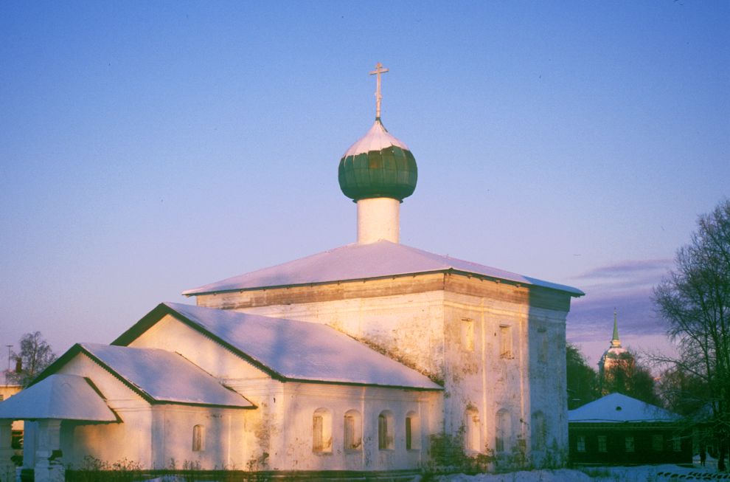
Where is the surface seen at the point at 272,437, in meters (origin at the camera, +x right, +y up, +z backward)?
(-1.85, -3.93, -21.42)

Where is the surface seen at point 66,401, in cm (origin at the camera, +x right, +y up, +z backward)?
(-569, -305, -2039)

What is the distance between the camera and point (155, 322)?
23703 millimetres

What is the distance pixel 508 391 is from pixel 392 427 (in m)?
4.50

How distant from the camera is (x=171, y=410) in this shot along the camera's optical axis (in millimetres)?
20500

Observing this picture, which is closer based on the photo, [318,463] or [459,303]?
[318,463]

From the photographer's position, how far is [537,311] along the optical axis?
94.4ft

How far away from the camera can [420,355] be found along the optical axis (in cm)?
2572

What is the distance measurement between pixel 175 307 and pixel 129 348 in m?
1.48

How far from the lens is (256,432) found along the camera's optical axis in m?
21.7

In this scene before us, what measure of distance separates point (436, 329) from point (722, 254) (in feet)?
34.1

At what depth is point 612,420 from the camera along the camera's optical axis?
4131 centimetres

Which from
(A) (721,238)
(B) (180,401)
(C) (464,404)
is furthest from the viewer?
(A) (721,238)

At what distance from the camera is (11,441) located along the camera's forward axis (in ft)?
71.9

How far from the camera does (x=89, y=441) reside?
2127 centimetres

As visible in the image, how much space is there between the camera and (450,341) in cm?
2573

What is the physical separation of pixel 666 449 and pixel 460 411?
18.3m

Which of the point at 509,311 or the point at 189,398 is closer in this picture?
the point at 189,398

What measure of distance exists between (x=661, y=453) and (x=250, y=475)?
24121mm

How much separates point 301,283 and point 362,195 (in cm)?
411

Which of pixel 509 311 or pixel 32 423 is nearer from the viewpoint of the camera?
pixel 32 423

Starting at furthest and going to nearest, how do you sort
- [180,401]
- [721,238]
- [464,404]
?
[721,238] → [464,404] → [180,401]

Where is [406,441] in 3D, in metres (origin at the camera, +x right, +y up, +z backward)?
(0.96, -4.61, -24.64)
